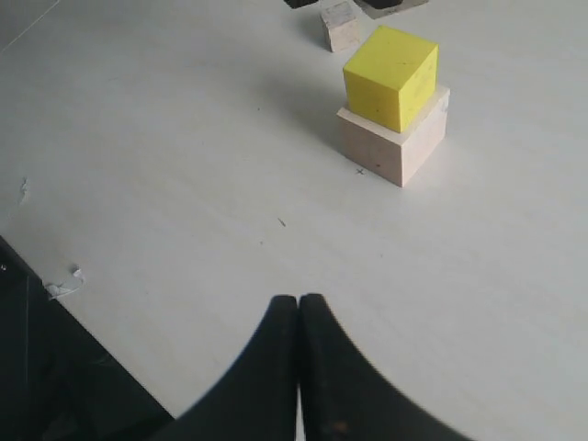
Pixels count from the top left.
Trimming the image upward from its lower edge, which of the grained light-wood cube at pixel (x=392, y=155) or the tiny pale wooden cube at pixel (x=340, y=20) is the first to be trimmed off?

the grained light-wood cube

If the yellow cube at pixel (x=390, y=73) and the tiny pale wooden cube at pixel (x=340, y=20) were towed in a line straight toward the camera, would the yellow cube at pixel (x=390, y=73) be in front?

yes

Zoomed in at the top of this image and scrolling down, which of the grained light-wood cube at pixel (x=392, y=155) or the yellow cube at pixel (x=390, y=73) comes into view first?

the yellow cube

